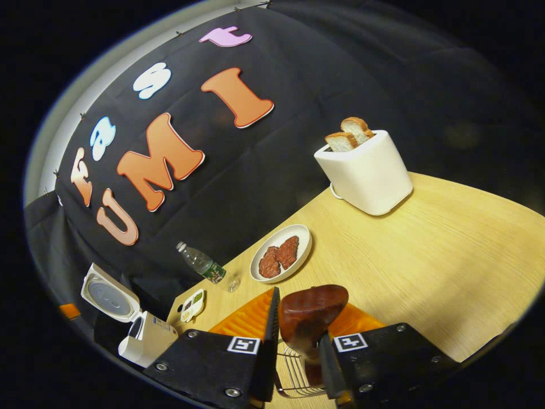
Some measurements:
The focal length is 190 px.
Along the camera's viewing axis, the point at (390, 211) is 31 centimetres out.
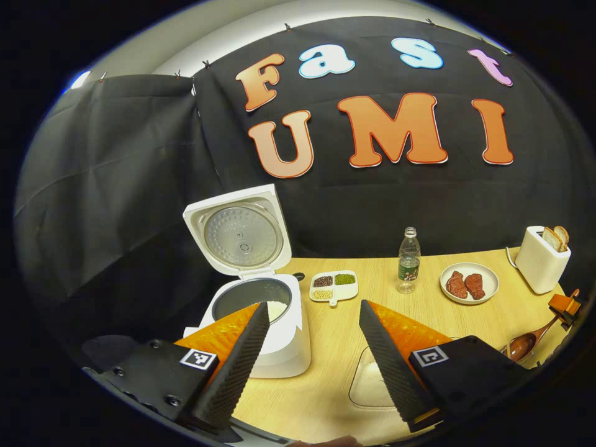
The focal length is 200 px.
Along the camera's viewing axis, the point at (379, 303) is 48 centimetres out.
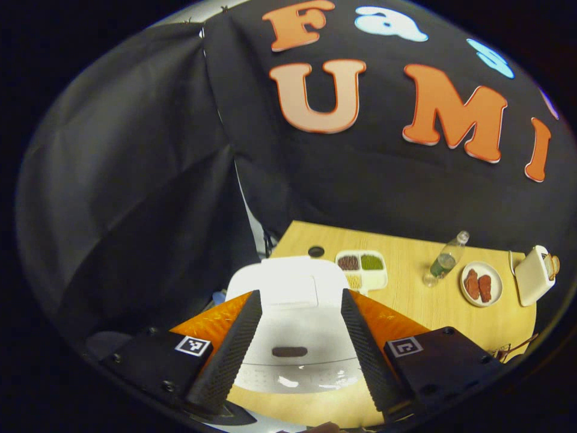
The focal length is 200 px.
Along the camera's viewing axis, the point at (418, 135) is 43 centimetres out.
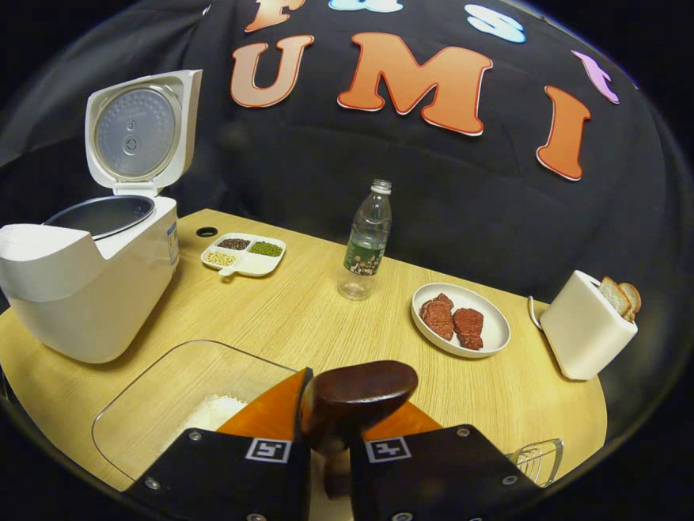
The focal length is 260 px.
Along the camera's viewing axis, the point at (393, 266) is 61 centimetres out.
